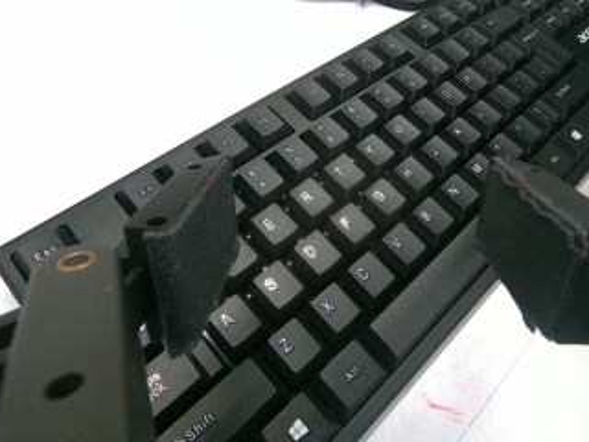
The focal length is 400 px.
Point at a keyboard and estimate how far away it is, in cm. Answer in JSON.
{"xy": [485, 80], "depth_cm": 21.0}
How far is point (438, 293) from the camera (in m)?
0.15
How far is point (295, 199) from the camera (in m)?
0.16
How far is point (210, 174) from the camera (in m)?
0.10
